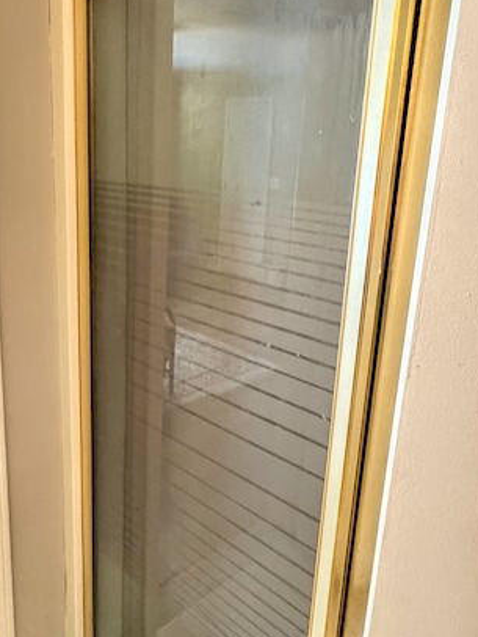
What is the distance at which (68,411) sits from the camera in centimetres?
128

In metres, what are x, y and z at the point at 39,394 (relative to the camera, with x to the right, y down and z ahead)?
(-0.45, 0.17, 1.23)

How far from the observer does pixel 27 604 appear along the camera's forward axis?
1336 mm

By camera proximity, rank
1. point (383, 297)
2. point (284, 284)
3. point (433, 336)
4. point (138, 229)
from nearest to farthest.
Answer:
point (433, 336) → point (383, 297) → point (284, 284) → point (138, 229)

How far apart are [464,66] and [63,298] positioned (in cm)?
94

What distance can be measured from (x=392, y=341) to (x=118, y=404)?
28.3 inches

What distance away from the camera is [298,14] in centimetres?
79

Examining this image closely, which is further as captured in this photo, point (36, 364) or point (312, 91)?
point (36, 364)

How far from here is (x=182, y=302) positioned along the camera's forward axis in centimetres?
108

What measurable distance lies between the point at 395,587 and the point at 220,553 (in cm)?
52

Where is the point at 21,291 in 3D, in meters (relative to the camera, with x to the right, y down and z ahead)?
(-0.46, -0.06, 1.14)

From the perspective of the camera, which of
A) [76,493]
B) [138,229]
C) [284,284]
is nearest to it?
[284,284]

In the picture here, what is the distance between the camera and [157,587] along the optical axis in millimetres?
1301

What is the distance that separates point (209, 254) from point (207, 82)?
0.30 meters

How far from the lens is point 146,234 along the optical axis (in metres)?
1.10

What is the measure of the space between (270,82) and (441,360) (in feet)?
1.66

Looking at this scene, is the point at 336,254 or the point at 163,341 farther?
the point at 163,341

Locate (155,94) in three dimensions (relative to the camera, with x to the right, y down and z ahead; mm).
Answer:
(-161, -429, 1016)

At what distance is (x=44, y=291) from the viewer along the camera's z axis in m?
1.18

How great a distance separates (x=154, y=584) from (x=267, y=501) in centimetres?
48

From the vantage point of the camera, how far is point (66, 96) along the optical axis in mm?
1088

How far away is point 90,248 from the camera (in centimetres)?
119

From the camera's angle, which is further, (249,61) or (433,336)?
(249,61)
